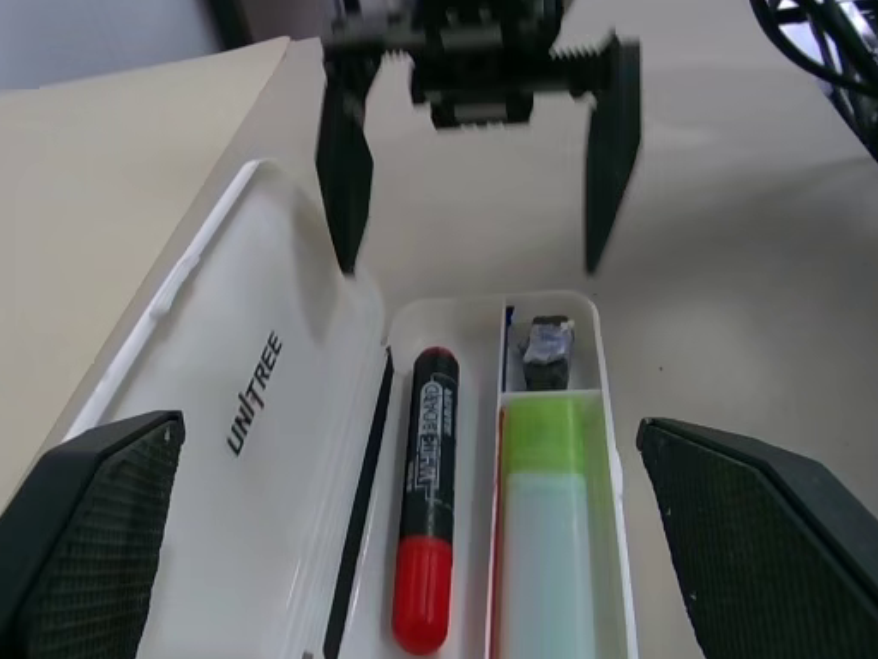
width of the bright green cap at 542,429 (centimeters)?
2.7 centimeters
How wide is the red marker at 424,555, for grasping purposes (centimeters)?
1.5 centimeters
what is distance of the bright green cap at 542,429 to the camera
Use centimeters.
23.9 centimeters
How far away does the red marker at 424,555 sit from the point where this was shot (centimeters)?
20.4 centimeters
